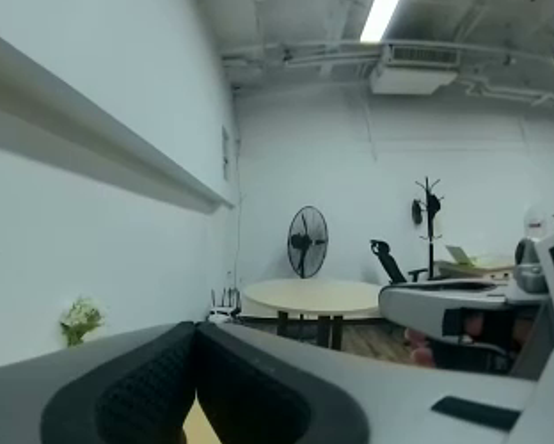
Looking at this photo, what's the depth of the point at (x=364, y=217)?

The depth is 3.401 meters.

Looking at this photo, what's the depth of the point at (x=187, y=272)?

The depth is 1.826 meters.

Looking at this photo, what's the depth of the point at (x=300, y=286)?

The depth is 2.038 meters.

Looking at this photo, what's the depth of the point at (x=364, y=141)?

The depth is 3.507 meters.

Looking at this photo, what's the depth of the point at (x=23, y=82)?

The depth is 0.357 meters.

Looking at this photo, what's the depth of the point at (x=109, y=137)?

The depth is 0.771 meters.

